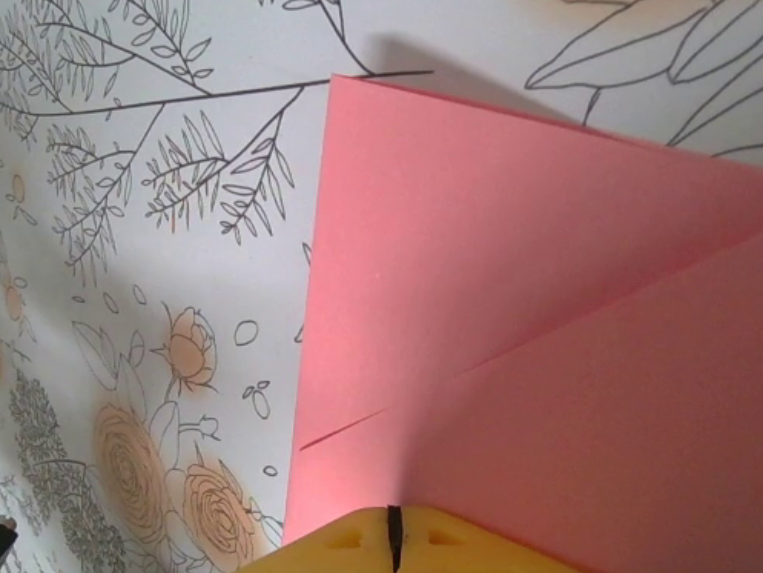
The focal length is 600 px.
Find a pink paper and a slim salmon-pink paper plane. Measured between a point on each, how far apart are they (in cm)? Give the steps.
Pink paper: at (671, 444), depth ≈ 6.4 cm
Slim salmon-pink paper plane: at (590, 344), depth ≈ 6.8 cm
Offset across the image ≈ 1.3 cm
Depth offset = 6.8 - 6.4 = 0.4 cm
Distance = √(offset across the image² + depth offset²) = √(1.3² + 0.4²) = 1.4 cm
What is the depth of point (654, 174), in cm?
6.1
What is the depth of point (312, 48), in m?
0.089
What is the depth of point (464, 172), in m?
0.074
